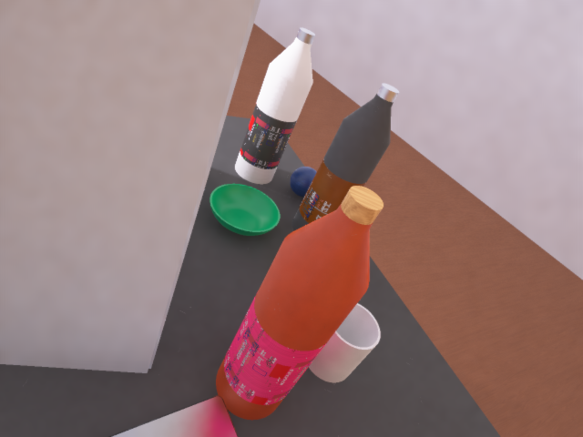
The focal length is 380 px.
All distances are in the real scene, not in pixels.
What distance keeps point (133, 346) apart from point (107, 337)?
0.029 meters

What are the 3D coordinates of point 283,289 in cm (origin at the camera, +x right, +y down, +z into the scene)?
(-0.7, 6.2, 33.3)

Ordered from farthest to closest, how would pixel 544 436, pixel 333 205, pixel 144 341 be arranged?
pixel 544 436, pixel 333 205, pixel 144 341

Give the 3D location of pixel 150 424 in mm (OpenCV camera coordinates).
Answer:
(-147, 215, 401)

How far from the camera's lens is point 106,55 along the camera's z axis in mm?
219

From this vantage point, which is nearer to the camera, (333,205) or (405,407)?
(405,407)

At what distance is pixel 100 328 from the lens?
0.383 metres

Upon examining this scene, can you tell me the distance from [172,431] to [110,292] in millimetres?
170

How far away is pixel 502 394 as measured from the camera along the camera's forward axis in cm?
155.7

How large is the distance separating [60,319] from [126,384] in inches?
4.63

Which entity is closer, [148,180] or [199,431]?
[148,180]

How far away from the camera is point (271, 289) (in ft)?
1.148

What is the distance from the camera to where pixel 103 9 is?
0.204m

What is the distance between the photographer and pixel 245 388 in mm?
418

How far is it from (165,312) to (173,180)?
0.170 metres

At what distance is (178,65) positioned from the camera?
0.227 m

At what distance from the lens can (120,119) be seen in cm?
24.5
